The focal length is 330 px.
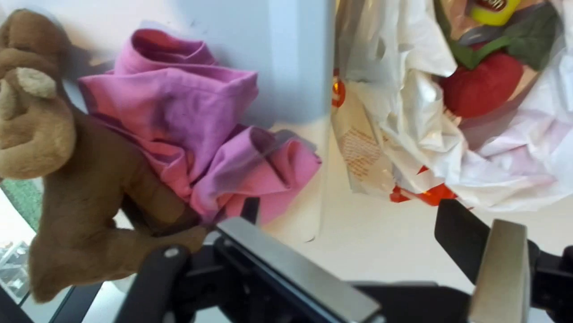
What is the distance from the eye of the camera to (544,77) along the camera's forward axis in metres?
0.376

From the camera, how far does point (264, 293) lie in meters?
0.092

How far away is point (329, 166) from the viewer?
466mm

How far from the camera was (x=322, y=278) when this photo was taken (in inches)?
3.38

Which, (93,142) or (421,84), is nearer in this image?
(93,142)

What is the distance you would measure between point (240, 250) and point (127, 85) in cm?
16.2

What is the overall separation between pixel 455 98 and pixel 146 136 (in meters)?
0.315

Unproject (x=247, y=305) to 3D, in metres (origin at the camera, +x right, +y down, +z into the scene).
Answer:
(-0.013, 0.046, 0.106)

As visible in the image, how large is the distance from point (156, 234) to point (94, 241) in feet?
0.165

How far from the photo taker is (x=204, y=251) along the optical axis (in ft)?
0.373

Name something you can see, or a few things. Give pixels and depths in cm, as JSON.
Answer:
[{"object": "yellow tub", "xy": [494, 18], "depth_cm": 32.2}]

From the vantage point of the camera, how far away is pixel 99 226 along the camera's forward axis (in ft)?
0.731

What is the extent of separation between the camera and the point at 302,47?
0.761 ft

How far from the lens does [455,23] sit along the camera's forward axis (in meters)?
0.363

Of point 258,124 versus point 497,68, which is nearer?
point 258,124

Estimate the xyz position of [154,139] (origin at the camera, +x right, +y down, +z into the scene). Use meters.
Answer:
(-0.099, -0.018, 0.244)

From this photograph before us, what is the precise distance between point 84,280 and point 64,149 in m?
0.091
